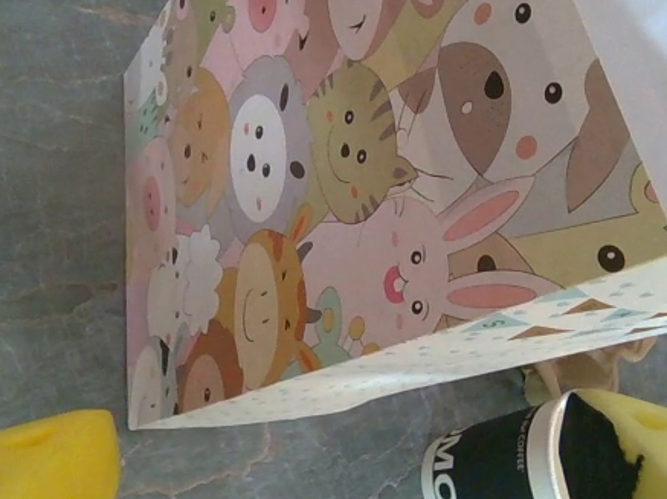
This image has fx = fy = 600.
To approach the cup from its side facing toward the gripper, should you come in from the left or right, in the camera's view?

Left.

From the camera's perspective, should a hand pushing the cup sideways away from the gripper start on its left or right side?

Left.

